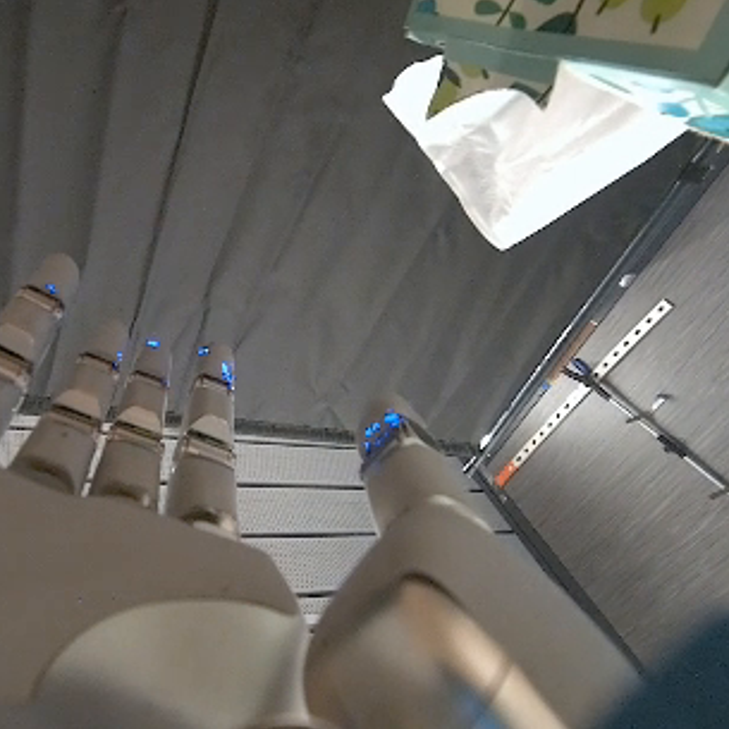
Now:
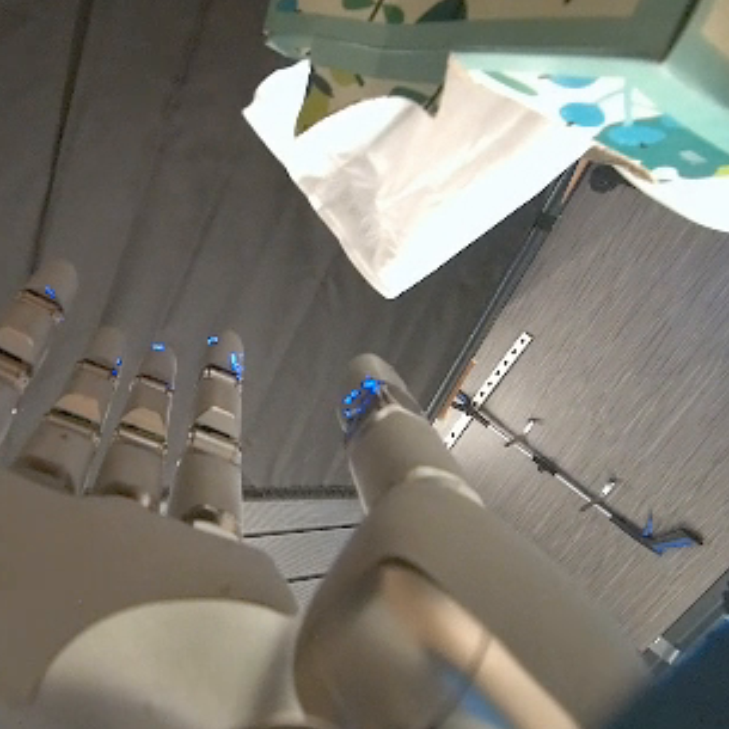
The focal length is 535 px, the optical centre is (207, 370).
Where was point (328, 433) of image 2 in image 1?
[425, 385]
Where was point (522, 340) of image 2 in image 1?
[660, 308]
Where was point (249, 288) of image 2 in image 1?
[357, 235]
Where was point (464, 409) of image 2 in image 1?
[582, 380]
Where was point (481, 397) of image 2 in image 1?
[604, 368]
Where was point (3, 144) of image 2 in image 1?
[143, 98]
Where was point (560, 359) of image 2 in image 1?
[705, 331]
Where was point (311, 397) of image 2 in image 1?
[412, 348]
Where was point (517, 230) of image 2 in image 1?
[657, 184]
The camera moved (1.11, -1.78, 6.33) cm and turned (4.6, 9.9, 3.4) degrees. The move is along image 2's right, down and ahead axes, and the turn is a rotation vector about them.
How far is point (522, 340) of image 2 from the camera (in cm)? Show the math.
Same point in image 1: (660, 308)
Lens distortion: small
With the camera's turn undone = (660, 308) rotated by (-4.6, -9.9, -3.4) degrees = (515, 335)
Shift in x = 515 - 522 = -7 px, too small to triangulate
Estimated depth: about 213.5 cm
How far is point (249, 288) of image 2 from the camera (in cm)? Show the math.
Same point in image 1: (357, 235)
Lens distortion: small, but non-square pixels can throw off triangulation
Estimated depth: about 72.2 cm
